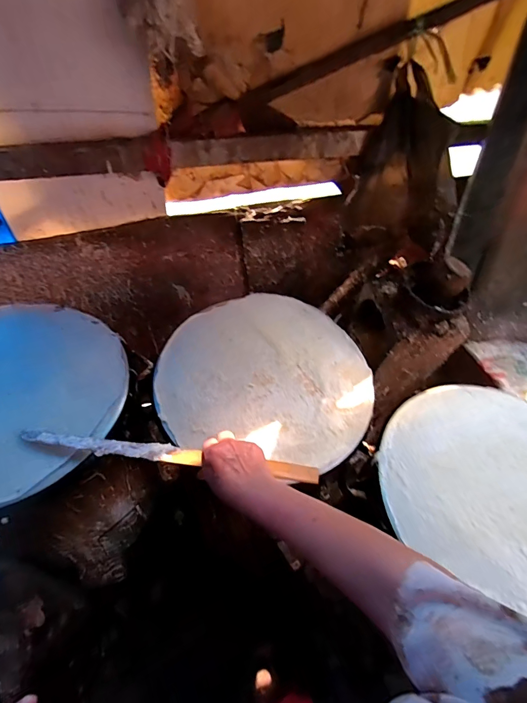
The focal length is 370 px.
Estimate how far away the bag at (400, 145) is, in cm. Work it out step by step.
Edge pixels: (415, 61), (365, 243)
Actual size ~ 40.6 cm
Size in pixels = sqrt((415 - 365)**2 + (243 - 61)**2) = 189 px
Depth = focal length * actual size / size in pixels = 370 * 40.6 / 189 = 79.5 cm
